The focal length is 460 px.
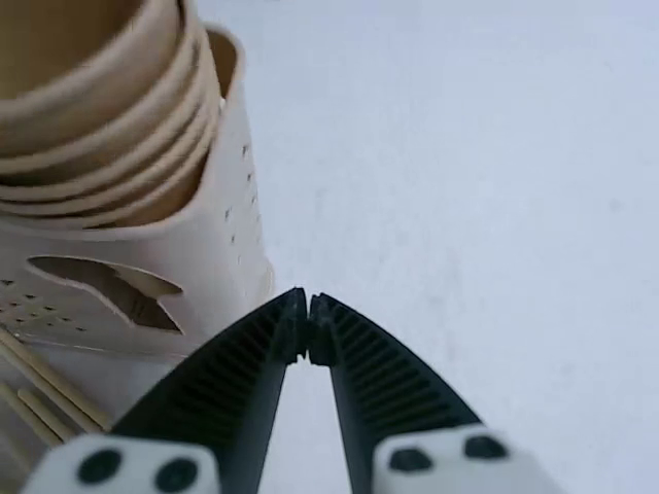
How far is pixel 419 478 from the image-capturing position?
7.1 cm

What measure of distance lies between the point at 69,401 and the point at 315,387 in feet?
0.430

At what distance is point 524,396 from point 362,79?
27.5 centimetres

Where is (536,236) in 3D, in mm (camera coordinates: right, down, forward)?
(136, -8, 320)

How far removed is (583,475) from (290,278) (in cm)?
19.5

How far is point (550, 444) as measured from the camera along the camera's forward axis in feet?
0.828

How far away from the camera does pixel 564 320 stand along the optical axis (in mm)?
289

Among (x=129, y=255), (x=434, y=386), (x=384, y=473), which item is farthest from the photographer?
(x=129, y=255)

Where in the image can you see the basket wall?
(221, 258)

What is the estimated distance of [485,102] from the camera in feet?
1.268

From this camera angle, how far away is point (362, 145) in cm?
35.7

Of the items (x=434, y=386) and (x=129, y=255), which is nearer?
(x=434, y=386)

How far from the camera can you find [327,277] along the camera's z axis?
29.7 centimetres

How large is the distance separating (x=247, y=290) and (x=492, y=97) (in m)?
0.283

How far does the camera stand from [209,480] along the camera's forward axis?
2.77 inches

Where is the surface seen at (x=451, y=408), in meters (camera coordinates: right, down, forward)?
(0.022, 0.031, 0.090)

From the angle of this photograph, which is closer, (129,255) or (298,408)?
(129,255)

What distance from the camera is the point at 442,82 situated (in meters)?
0.397
